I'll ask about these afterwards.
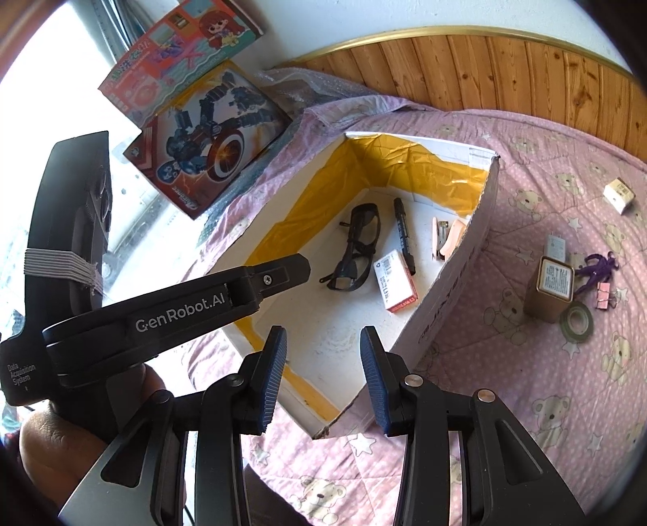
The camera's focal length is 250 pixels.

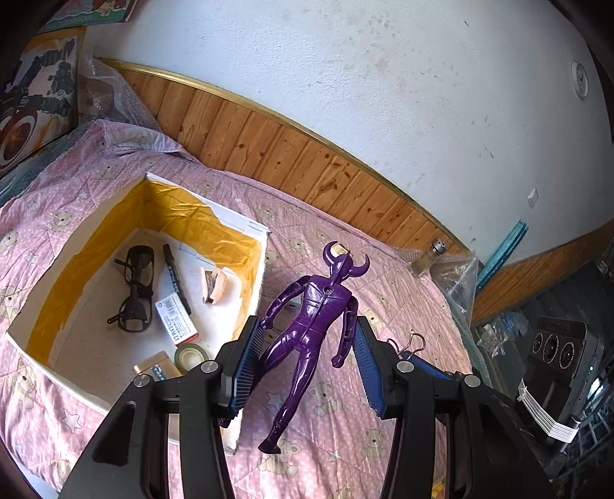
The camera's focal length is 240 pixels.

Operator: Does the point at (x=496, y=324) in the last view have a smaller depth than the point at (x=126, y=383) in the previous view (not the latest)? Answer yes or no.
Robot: no
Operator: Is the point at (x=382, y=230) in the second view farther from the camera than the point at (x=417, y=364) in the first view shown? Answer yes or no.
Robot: yes
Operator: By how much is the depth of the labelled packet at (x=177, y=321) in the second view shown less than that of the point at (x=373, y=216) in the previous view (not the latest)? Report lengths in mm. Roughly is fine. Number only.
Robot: 74
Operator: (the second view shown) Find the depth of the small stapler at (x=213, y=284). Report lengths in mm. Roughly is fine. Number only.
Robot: 353
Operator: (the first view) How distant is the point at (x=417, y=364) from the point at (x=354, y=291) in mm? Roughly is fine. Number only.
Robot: 125
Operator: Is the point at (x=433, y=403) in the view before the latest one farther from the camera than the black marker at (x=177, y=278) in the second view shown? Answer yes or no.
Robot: no
